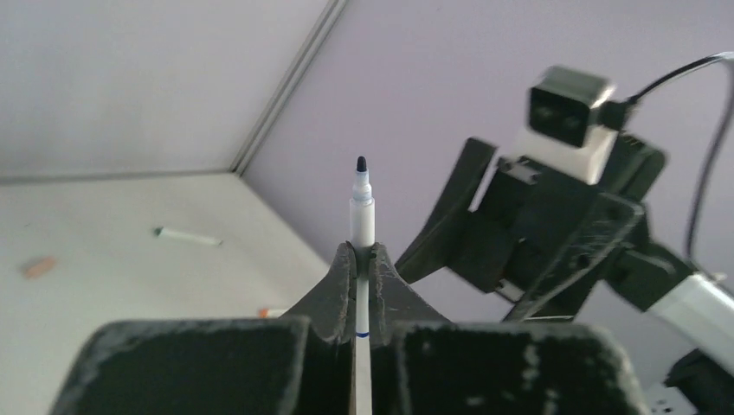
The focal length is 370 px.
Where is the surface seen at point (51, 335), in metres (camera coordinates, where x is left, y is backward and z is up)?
(0.335, -0.388, -0.133)

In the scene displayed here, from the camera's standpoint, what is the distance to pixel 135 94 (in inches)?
22.86

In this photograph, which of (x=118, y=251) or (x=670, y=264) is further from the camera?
(x=118, y=251)

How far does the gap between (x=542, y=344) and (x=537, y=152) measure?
0.25 metres

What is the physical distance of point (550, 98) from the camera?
0.22 m

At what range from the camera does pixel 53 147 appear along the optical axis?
535 mm

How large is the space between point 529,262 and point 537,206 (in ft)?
0.14

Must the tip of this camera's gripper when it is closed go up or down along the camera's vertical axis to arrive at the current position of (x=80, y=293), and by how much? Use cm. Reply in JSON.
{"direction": "down", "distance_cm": 8.3}

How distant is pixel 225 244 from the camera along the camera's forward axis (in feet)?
2.21

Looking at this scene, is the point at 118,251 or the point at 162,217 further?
the point at 162,217

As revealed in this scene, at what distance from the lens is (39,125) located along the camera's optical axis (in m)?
0.50

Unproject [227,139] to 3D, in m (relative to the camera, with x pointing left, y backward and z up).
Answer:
(0.319, -0.835, 0.157)

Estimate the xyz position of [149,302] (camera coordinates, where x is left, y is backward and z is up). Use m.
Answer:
(0.291, -0.489, -0.123)

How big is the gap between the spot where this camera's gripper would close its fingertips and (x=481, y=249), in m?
0.15

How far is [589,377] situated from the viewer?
3.1 cm

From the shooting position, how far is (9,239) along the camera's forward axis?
0.44 meters

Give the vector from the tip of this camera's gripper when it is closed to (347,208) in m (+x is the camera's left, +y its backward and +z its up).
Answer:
(0.048, -0.714, 0.018)

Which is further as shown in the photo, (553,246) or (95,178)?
(95,178)

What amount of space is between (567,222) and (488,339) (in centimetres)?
23.3

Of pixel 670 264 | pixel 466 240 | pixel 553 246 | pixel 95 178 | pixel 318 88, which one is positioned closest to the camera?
pixel 553 246

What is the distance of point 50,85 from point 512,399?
2.104 ft

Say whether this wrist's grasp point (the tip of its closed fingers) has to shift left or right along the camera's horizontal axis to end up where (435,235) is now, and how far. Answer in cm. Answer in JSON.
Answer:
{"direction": "right", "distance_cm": 4.5}

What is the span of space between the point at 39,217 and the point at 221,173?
1.401ft

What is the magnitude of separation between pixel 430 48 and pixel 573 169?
1.923ft

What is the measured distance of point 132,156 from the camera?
2.155ft

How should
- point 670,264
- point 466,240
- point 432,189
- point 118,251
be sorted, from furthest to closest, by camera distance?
point 432,189 → point 118,251 → point 670,264 → point 466,240

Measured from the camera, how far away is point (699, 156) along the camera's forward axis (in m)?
0.62
